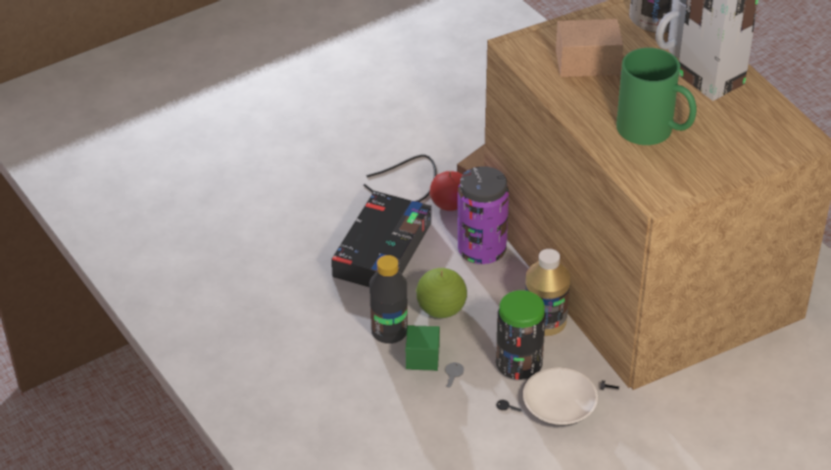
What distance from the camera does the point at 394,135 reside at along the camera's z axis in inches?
113.04

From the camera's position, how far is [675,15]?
7.927ft

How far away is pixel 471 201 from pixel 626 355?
34.0 centimetres

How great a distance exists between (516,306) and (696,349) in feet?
0.917

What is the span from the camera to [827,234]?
12.436ft

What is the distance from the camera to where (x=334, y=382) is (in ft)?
8.088

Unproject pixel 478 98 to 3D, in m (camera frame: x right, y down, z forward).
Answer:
(0.110, -0.238, 2.943)

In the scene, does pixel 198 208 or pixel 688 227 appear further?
pixel 198 208

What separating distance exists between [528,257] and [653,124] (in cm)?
39.9

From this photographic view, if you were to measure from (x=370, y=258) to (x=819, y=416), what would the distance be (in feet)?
2.318

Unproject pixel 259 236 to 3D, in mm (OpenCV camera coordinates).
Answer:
(-249, 2, 2692)

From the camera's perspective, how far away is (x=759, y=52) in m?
4.281

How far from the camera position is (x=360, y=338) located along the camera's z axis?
252.9cm

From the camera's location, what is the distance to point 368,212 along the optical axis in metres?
2.670

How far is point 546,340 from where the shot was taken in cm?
252.3

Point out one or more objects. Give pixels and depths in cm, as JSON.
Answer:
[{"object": "box", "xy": [589, 47], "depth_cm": 240.5}, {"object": "bottle", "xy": [551, 289], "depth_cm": 246.4}]

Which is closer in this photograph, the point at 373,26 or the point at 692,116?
the point at 692,116

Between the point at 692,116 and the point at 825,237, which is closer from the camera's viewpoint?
the point at 692,116
